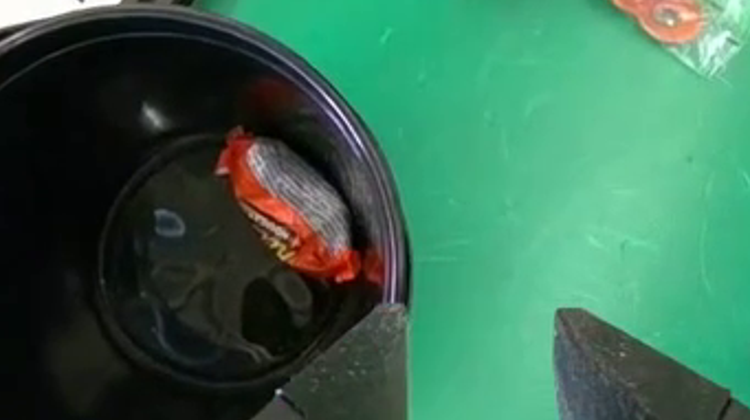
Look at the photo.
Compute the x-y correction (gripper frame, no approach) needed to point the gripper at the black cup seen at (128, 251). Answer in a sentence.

In the gripper's own frame, pointing the fingers straight at the black cup seen at (128, 251) calls for a shift of 136 mm left and 64 mm down.

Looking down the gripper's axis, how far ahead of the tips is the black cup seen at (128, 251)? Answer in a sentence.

The forward distance from the fingertips along the gripper's pointing direction to the black cup seen at (128, 251) is 184 mm.

